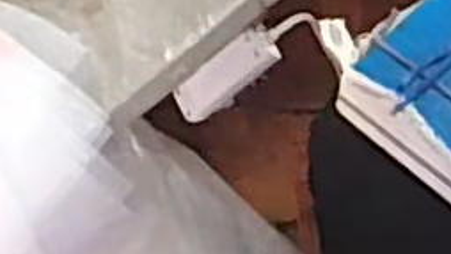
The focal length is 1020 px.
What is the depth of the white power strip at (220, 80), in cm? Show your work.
Opposite edges: (182, 115), (273, 39)
True size ≈ 11.8 cm
Size in the image = sqrt((273 - 182)^2 + (115 - 39)^2) = 119 px
Distance = focal length * true size / size in the image = 1020 * 11.8 / 119 = 101.1 cm
